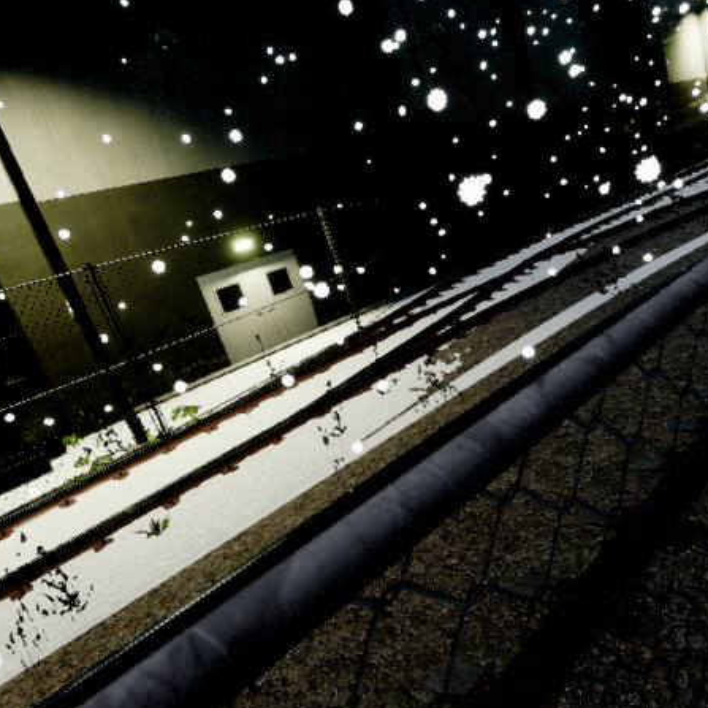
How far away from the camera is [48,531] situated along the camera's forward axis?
20.4 ft

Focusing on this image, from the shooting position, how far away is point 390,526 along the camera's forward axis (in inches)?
12.1

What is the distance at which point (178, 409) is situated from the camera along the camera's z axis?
1014cm

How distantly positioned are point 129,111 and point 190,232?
3.03 meters

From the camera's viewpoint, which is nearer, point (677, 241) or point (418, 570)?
point (418, 570)

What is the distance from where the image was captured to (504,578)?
2.95m

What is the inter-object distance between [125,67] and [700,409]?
14039mm

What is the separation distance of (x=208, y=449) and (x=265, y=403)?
1.55 metres

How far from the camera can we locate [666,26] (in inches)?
1119

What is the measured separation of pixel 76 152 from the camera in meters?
12.1

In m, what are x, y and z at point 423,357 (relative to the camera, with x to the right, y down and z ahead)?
(1.14, 0.06, 8.07)

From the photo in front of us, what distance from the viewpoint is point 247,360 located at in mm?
14076

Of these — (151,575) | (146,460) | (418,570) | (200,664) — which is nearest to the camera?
(200,664)

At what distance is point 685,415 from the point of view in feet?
12.9

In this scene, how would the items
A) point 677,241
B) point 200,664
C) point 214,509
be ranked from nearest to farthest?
point 200,664 → point 214,509 → point 677,241

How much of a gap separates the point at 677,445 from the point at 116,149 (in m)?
13.2

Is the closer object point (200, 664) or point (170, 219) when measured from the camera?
point (200, 664)

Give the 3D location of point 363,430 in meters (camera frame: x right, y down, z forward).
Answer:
(0.13, 0.93, 6.16)

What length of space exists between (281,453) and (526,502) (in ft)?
10.7

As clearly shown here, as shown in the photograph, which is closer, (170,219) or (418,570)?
(418,570)

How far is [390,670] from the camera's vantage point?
8.61 ft

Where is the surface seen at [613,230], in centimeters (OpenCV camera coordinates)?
(744, -351, 1405)

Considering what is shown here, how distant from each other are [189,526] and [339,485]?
61.7 inches
